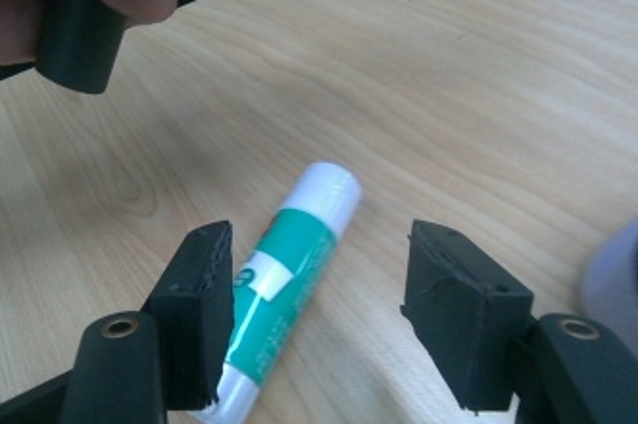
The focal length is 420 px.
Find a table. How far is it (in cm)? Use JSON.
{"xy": [502, 106], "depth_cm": 20.5}
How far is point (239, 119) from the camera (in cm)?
22.2
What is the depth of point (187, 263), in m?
0.079
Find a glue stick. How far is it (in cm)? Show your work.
Location: (289, 288)
Edges: (203, 420), (336, 165)
Size in pixels = √((336 - 203)² + (420 - 165)²) = 288 px
Real size ≈ 9.6 cm
Distance from the camera = focal length × real size / size in pixels = 420 × 9.6 / 288 = 14.0 cm
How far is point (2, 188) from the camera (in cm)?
20.8
